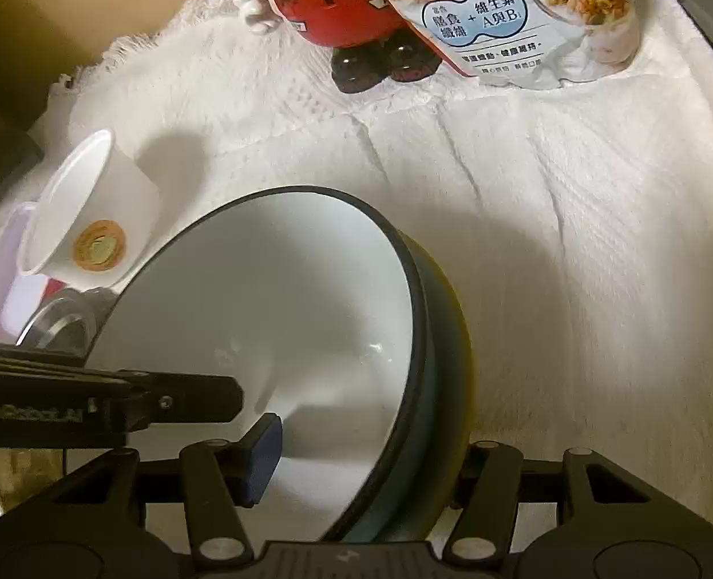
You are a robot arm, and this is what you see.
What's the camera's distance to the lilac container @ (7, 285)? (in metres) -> Looks like 0.378 metres.
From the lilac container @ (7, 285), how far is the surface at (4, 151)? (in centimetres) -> About 17.3 centimetres apart.
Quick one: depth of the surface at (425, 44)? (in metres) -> 0.264 metres, roughly.
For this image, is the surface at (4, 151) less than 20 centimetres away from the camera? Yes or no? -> No
